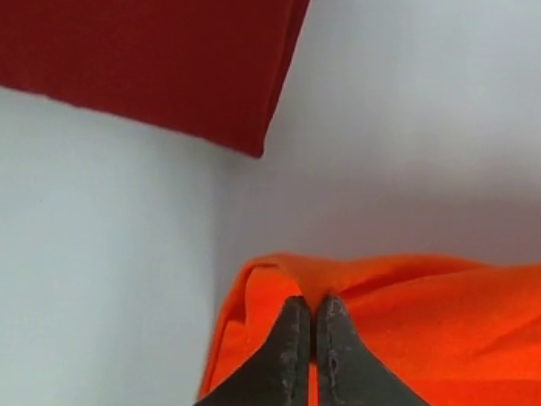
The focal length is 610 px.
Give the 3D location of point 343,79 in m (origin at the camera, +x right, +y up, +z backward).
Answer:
(0.030, 0.051, -0.253)

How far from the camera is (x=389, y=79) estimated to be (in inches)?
9.89

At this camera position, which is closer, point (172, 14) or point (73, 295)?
point (172, 14)

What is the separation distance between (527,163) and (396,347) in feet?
0.32

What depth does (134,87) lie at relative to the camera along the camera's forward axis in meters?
0.25

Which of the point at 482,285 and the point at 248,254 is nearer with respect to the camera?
the point at 482,285

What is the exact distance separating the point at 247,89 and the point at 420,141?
0.07m

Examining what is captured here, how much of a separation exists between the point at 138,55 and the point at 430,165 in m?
0.12

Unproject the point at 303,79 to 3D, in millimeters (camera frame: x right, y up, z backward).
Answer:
(14, 51, -254)

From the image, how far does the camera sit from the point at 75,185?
266 millimetres

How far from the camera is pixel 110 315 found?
270 mm

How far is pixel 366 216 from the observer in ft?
0.84

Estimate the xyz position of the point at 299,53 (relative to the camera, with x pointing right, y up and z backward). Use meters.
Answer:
(0.012, 0.062, -0.253)

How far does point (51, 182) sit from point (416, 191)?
0.15 metres

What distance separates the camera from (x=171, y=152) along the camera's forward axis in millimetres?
262

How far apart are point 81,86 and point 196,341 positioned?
117 mm

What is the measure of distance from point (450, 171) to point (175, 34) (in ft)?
0.40

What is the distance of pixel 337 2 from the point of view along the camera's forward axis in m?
0.25

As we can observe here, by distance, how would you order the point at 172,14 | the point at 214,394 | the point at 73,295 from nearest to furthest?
1. the point at 214,394
2. the point at 172,14
3. the point at 73,295

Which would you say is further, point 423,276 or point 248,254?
point 248,254

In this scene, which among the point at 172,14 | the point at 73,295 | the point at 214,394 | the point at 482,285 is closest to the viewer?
the point at 214,394

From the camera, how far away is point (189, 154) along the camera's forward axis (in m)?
0.26

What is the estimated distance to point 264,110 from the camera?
0.24 metres
